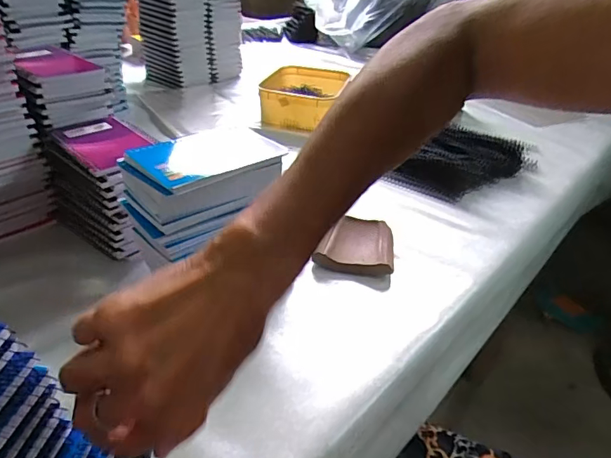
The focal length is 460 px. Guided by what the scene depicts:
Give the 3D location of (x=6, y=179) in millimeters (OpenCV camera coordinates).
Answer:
(-334, -55, 502)

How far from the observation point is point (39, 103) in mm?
508

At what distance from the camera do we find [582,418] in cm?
144.7

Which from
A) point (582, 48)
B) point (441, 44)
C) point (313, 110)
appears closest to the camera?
point (582, 48)

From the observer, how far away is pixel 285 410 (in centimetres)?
35.8

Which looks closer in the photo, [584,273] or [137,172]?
[137,172]

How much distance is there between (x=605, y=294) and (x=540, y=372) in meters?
0.358

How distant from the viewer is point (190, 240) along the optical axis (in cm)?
41.5

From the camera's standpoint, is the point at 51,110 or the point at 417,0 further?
the point at 417,0

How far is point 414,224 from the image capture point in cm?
59.4

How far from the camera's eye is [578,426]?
1.434 metres

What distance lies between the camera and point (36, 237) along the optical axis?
20.87 inches

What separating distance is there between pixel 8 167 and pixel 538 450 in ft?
5.090

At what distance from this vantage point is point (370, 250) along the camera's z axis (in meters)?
0.524

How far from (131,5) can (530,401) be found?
1.667m

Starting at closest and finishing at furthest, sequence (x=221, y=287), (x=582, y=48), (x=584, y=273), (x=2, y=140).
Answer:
(x=221, y=287)
(x=582, y=48)
(x=2, y=140)
(x=584, y=273)

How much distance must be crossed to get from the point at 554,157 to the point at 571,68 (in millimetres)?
632

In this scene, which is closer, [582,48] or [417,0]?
[582,48]

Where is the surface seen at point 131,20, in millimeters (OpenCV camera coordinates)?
(-464, -553, 1204)

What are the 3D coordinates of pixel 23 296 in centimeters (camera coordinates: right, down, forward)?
(-29.4, 7.0, 47.0)

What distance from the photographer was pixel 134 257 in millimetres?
506

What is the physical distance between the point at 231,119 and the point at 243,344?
30.21 inches

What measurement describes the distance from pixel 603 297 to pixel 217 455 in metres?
1.692
